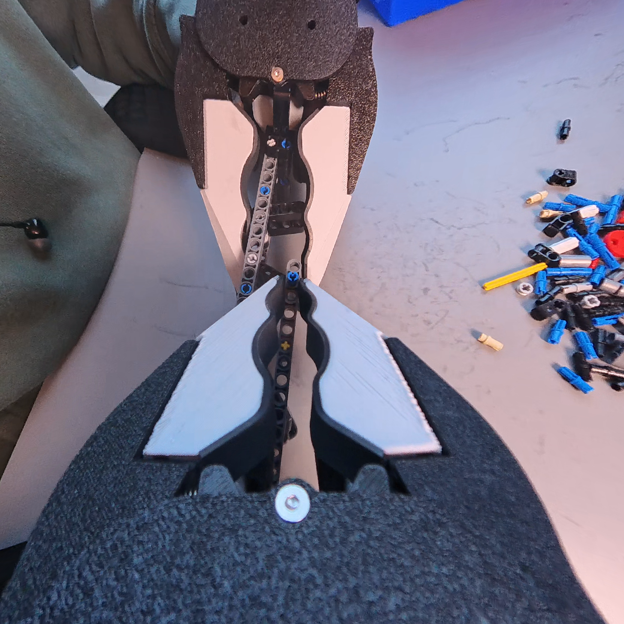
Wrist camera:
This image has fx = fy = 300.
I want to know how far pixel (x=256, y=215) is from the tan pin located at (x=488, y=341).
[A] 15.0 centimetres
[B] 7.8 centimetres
[A]
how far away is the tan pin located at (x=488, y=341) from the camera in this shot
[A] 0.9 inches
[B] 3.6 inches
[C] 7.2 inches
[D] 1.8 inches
[C]
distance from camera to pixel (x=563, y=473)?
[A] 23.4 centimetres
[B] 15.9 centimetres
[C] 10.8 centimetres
[B]
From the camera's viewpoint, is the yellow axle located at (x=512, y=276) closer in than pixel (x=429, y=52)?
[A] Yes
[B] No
[A]
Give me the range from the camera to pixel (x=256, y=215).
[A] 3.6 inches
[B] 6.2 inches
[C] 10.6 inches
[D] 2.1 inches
[B]
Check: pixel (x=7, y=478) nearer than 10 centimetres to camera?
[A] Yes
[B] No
[B]
